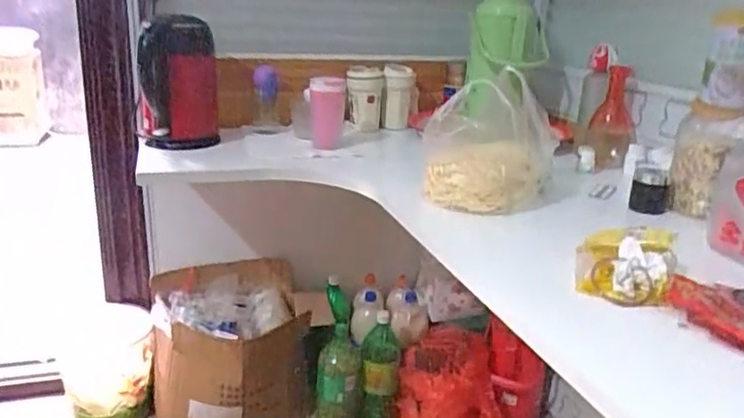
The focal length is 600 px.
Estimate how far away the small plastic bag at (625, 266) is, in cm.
72.6
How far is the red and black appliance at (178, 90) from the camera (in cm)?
127.6
